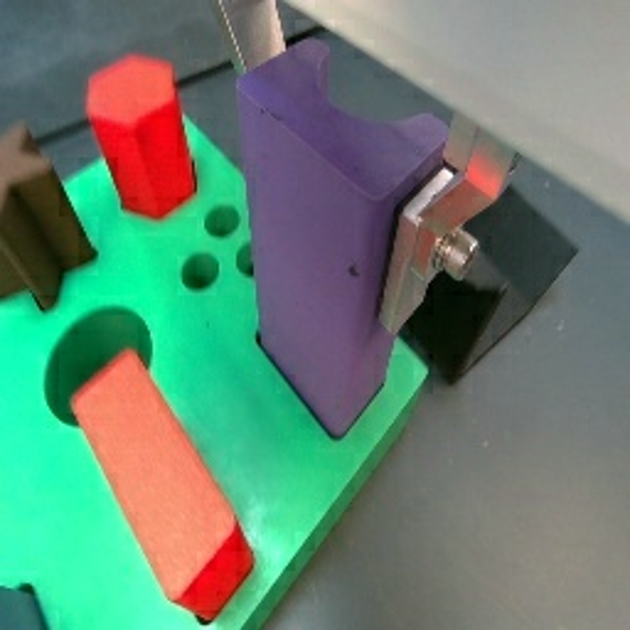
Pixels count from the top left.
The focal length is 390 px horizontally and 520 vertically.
Input: how far away is the surface at [50, 180] from the surface at [116, 424]
[A] 17.5 cm [B] 11.5 cm
Output: [B]
Input: Report the depth value at the surface at [562, 495].
[A] 40.9 cm [B] 21.5 cm [C] 11.3 cm
Output: [B]
Input: Does the surface at [50, 180] appear deeper in the image than the surface at [89, 333]?
[A] No [B] Yes
Output: [A]
Input: How much more distant than the surface at [333, 136] is the surface at [136, 107]?
[A] 8.6 cm [B] 5.0 cm
Output: [A]
Input: is the surface at [109, 335] behind the surface at [116, 424] depth-wise
[A] No [B] Yes
Output: [B]
Input: Estimate the real-world distance between the surface at [89, 333] and the surface at [562, 495].
[A] 27.4 cm [B] 101.5 cm [C] 52.8 cm [D] 14.2 cm
Output: [A]
Input: dist the surface at [333, 136] to the surface at [136, 107]?
[A] 25.0 cm [B] 45.6 cm [C] 13.7 cm [D] 7.5 cm
Output: [C]
